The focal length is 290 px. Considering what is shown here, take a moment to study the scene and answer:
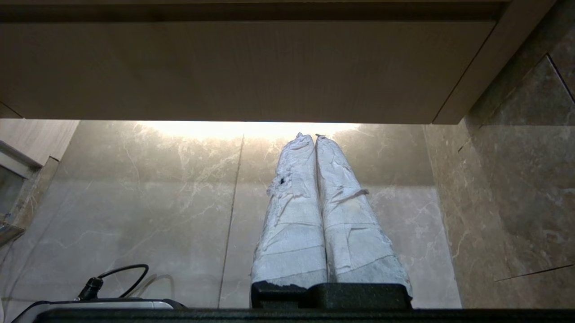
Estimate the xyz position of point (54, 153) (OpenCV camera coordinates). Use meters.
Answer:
(-0.731, -0.032, 0.906)

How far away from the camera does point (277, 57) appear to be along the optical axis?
53.1 cm

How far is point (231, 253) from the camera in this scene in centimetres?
76.9

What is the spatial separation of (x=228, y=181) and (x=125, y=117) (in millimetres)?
319

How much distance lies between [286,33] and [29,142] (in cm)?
82.4

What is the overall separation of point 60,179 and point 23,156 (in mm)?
114

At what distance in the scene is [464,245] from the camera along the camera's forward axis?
2.216 ft

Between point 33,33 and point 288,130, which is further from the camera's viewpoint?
point 288,130

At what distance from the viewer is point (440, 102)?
24.09 inches

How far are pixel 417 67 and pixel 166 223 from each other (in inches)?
28.75

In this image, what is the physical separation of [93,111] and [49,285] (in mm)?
470

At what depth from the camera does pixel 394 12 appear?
17.59 inches

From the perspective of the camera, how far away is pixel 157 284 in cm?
74.0

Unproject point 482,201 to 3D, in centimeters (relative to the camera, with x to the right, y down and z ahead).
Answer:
(41.0, 8.0, 60.8)

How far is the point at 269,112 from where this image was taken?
667 millimetres

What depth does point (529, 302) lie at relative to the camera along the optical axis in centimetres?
48.2

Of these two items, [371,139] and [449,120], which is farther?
[371,139]

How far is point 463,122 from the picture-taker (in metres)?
0.675

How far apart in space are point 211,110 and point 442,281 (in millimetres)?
692

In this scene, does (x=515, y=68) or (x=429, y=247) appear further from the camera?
(x=429, y=247)

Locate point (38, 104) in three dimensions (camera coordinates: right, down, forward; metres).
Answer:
(-0.588, -0.139, 0.683)
